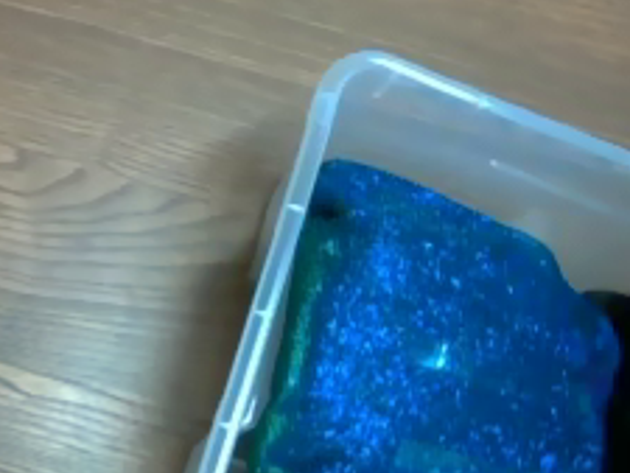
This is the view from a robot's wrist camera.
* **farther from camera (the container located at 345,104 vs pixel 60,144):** pixel 60,144
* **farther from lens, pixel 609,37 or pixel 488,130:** pixel 609,37
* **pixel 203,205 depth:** 53.7 centimeters
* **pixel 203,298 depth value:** 52.3 centimeters
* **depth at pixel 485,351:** 42.3 centimeters
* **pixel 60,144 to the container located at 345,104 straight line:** 17.6 centimeters
